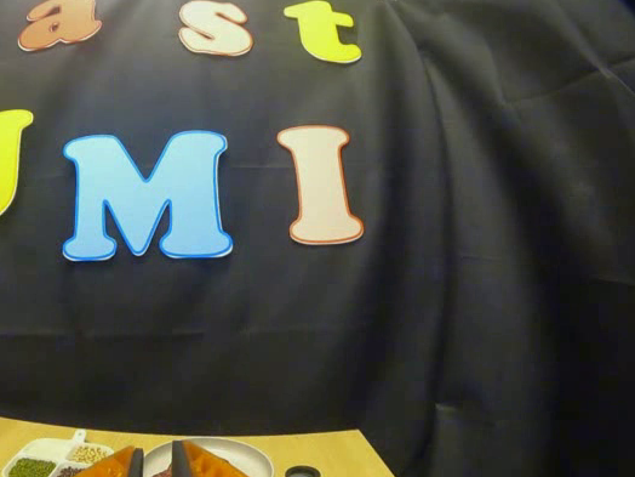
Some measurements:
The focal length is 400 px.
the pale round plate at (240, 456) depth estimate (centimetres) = 54
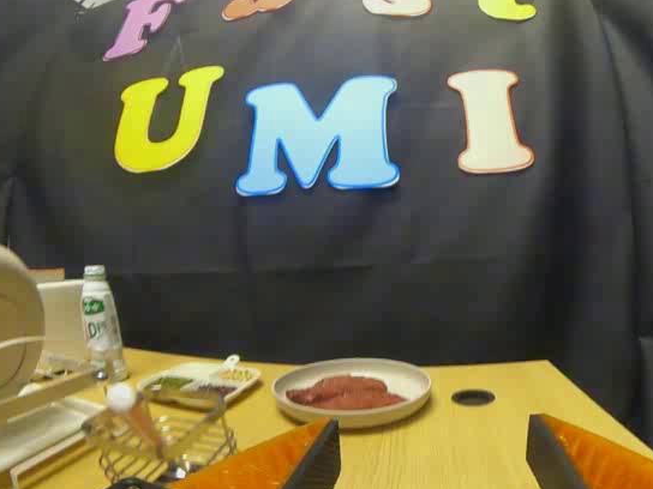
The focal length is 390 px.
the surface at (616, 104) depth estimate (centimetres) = 68
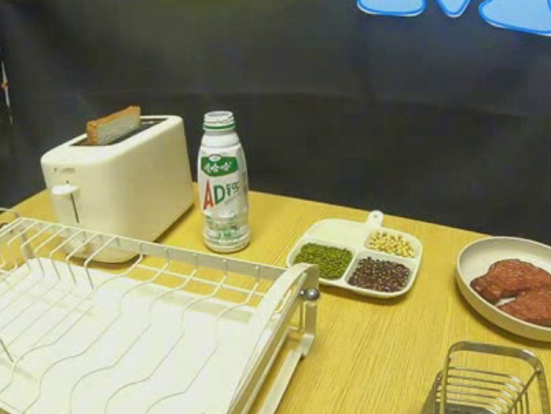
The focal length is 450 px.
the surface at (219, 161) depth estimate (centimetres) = 54
